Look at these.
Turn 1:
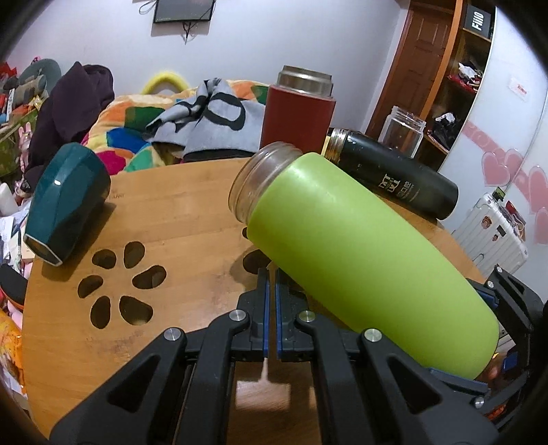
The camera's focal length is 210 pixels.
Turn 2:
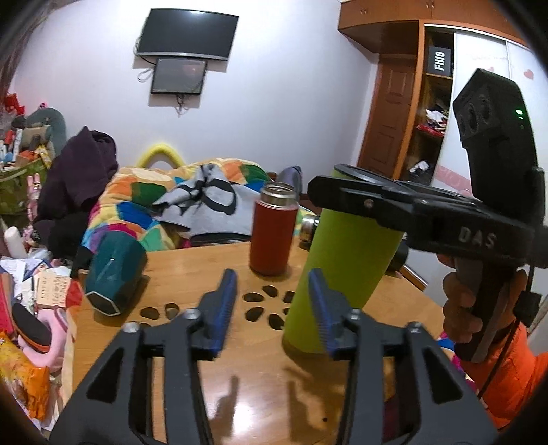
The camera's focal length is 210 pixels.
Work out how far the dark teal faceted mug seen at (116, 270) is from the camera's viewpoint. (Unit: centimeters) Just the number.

17.8

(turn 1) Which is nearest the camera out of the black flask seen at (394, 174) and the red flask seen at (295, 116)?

red flask

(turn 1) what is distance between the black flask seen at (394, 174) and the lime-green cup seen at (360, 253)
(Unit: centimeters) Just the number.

21.6

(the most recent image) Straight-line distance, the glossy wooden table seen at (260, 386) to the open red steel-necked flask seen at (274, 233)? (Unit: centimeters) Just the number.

18.7

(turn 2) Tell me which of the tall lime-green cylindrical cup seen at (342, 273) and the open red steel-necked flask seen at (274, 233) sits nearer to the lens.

tall lime-green cylindrical cup

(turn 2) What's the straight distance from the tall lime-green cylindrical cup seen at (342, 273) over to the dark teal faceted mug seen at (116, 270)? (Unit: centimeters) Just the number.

22.3

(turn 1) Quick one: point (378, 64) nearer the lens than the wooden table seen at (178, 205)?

no

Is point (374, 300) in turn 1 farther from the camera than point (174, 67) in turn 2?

no

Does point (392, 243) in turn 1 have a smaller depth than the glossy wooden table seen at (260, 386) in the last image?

yes

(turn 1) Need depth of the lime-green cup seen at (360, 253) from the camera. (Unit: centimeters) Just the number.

8.2

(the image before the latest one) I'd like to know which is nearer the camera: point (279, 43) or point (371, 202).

point (371, 202)

